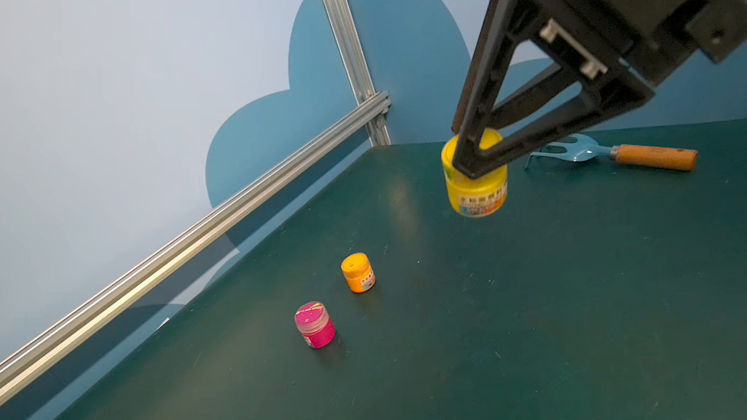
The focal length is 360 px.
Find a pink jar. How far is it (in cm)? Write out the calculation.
Location: (315, 326)
Endpoints: (305, 304), (325, 345)
Apparent span = √((325 - 305)² + (345 - 304)²) = 46 px
Real span ≈ 4.4 cm
Distance = focal length · real span / apparent span = 360 · 4.4 / 46 = 34.4 cm
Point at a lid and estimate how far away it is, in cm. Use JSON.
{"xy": [354, 264], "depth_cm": 40.8}
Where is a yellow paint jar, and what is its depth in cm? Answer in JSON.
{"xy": [475, 195], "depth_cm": 19.1}
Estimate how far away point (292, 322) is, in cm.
41.2
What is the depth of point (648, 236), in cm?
35.6
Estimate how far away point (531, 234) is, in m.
0.41
